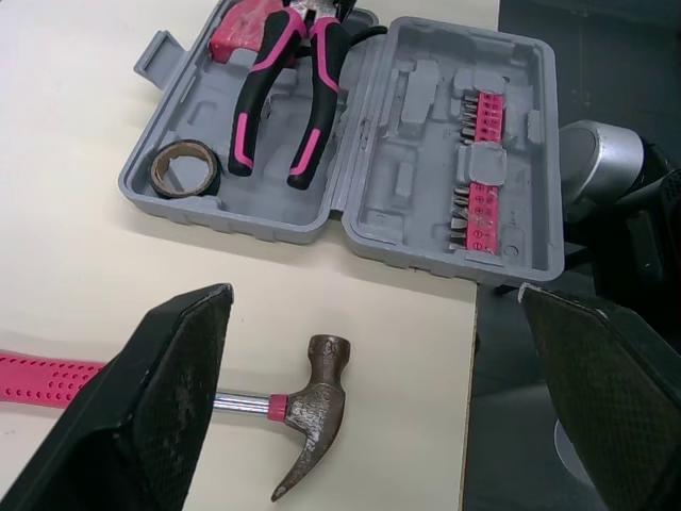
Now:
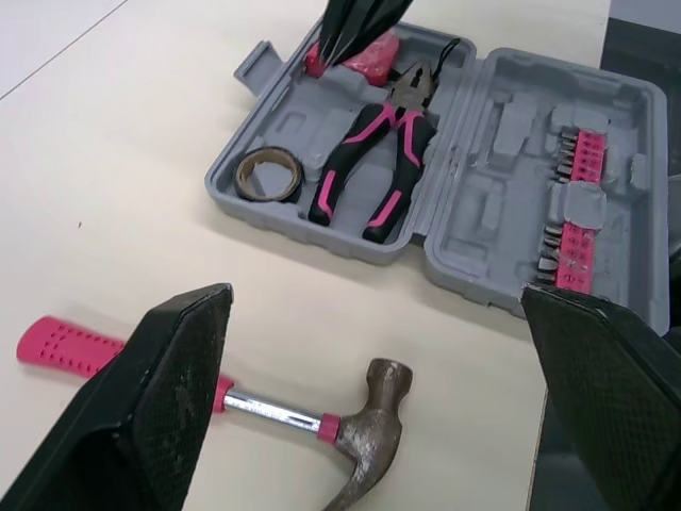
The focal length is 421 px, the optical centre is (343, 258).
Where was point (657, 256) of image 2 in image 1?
[551, 203]
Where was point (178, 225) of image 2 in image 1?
[98, 231]
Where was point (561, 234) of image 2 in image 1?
[468, 194]
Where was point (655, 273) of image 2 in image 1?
[552, 219]
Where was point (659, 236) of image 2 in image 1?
[553, 185]
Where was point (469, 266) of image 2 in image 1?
[386, 235]
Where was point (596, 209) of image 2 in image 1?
[498, 166]
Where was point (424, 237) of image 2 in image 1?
[341, 213]
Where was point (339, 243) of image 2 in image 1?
[262, 229]
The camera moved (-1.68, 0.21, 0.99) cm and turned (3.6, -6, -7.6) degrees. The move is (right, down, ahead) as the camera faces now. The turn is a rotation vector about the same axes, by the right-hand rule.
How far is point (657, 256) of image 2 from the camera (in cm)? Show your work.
Match in image 1: (551, 203)
Lens distortion: small
Corrected for the turn = (551, 203) rotated by (-3.6, 6, 7.6) degrees = (612, 260)
Parallax in x = 612 - 657 = -45 px
Pixels from centre = 612 - 343 = 269 px
Depth = (focal length * move right - pixels from centre * move ahead) / parallax = (421 * (-1.68) - 269 * 0.99) / (-45) = (-707.28 - 266.31) / (-45) = -973.59 / (-45) = 21.6 cm
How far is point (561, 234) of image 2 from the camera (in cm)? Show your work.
Match in image 1: (468, 194)
Lens distortion: small
Corrected for the turn = (468, 194) rotated by (-3.6, 6, 7.6) degrees = (523, 239)
Parallax in x = 523 - 561 = -38 px
Pixels from centre = 523 - 343 = 180 px
Depth = (focal length * move right - pixels from centre * move ahead) / parallax = (421 * (-1.68) - 180 * 0.99) / (-38) = (-707.28 - 178.2) / (-38) = -885.48 / (-38) = 23.3 cm
